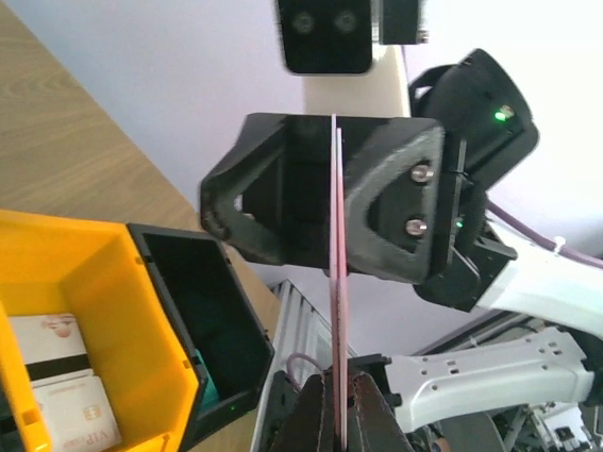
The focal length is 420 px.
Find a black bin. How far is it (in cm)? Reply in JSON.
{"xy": [208, 310], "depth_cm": 43.4}
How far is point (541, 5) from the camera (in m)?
0.507
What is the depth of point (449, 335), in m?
0.775
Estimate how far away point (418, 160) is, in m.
0.152
